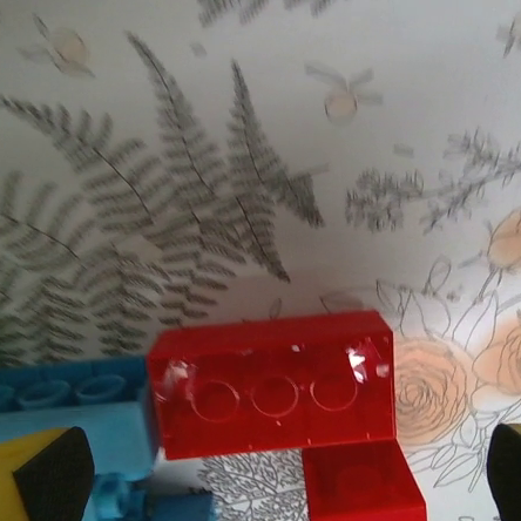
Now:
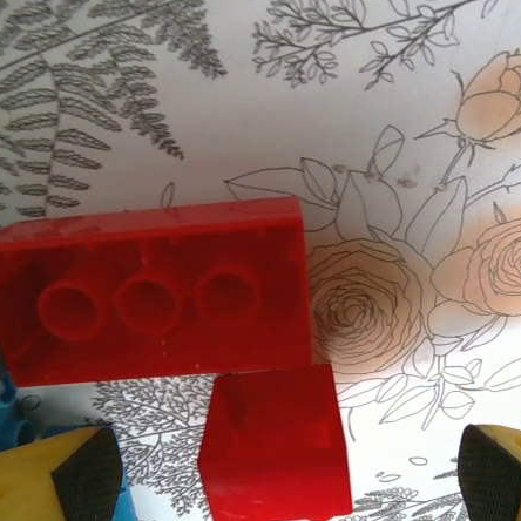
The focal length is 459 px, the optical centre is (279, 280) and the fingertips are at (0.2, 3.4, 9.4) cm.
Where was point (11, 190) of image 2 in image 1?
[156, 305]
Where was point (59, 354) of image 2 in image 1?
[202, 434]
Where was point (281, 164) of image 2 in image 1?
[361, 285]
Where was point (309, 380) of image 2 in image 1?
[381, 450]
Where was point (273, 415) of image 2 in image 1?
[359, 479]
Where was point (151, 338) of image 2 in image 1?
[274, 420]
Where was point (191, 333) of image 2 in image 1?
[304, 416]
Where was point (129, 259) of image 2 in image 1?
[259, 360]
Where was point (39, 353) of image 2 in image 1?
[187, 433]
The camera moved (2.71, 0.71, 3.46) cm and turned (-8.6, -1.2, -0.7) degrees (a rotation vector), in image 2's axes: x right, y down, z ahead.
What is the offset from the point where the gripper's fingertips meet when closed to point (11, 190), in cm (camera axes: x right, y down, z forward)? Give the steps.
In image 1: (156, 305)
Lens distortion: small
Corrected for the turn = (156, 305) rotated by (8.6, 1.2, 0.7) degrees = (166, 235)
Parallax in x = 166 - 11 = 155 px
Pixels from centre = 166 - 279 = -113 px
Depth = (focal length * move right - pixels from centre * move ahead) / parallax = (459 * 2.71 - (-113) * 3.46) / 155 = (1243.89 - (-390.98)) / 155 = 1634.87 / 155 = 10.5 cm
Right of the camera = (x - centre x) * depth / focal length = (11 - 279) * 10.5 / 459 = -6.1 cm
Down from the camera = (y - centre y) * depth / focal length = (190 - 280) * 10.5 / 459 = -2.1 cm
Offset = (right, down, depth) - fingertips = (-6.1, -2.1, 10.5) - (0.2, 3.4, 9.4) = (-6.3, -5.5, 1.1) cm
Would closing now pinch that exact spot? no
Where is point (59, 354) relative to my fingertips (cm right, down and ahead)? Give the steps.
In image 1: (202, 434)
Lens distortion: small
Corrected for the turn = (202, 434) rotated by (8.6, 1.2, 0.7) degrees = (213, 359)
Parallax in x = 213 - 59 = 154 px
Pixels from centre = 213 - 279 = -66 px
Depth = (focal length * move right - pixels from centre * move ahead) / parallax = (459 * 2.71 - (-66) * 3.46) / 154 = (1243.89 - (-228.36)) / 154 = 1472.25 / 154 = 9.6 cm
Right of the camera = (x - centre x) * depth / focal length = (59 - 279) * 9.6 / 459 = -4.6 cm
Down from the camera = (y - centre y) * depth / focal length = (354 - 280) * 9.6 / 459 = 1.5 cm
Offset = (right, down, depth) - fingertips = (-4.6, 1.5, 9.6) - (0.2, 3.4, 9.4) = (-4.8, -1.9, 0.2) cm
Would closing now pinch that exact spot? maybe
